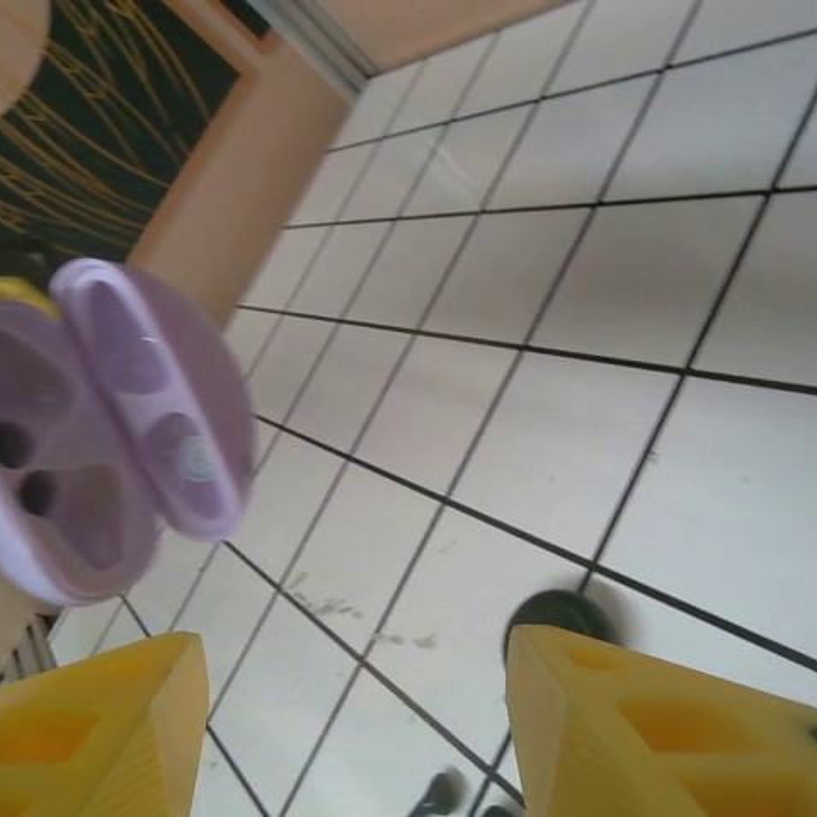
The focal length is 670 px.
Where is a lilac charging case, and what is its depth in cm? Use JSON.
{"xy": [79, 429], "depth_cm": 10.2}
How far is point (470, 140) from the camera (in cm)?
54.1
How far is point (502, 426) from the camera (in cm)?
37.6
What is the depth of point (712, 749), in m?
0.067
